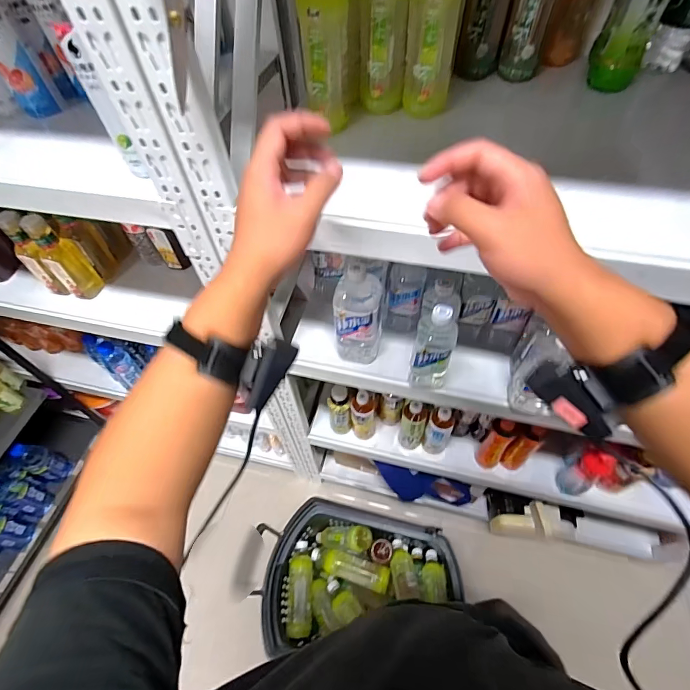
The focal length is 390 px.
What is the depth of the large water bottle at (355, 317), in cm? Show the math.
Opposite edges: (361, 259), (353, 362)
Physical size ≈ 18.8 cm
Size in pixels = √((361 − 353)² + (362 − 259)²) = 103 px
Distance from the camera = focal length × physical size ÷ size in pixels = 390 × 18.8 ÷ 103 = 71.2 cm
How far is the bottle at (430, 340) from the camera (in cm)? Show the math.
Opposite edges: (443, 303), (424, 387)
Physical size ≈ 14.9 cm
Size in pixels = √((443 − 424)² + (387 − 303)²) = 86 px
Distance from the camera = focal length × physical size ÷ size in pixels = 390 × 14.9 ÷ 86 = 67.6 cm
